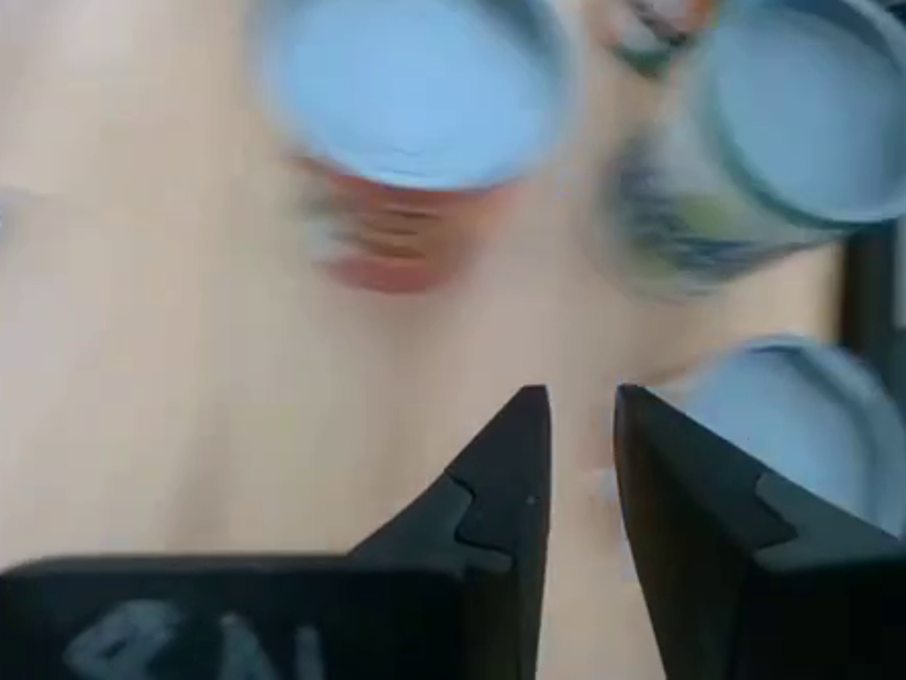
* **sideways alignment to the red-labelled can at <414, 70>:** 33 millimeters left
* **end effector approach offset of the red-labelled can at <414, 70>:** 53 millimeters
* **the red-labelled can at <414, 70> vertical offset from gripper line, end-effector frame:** 55 millimeters up
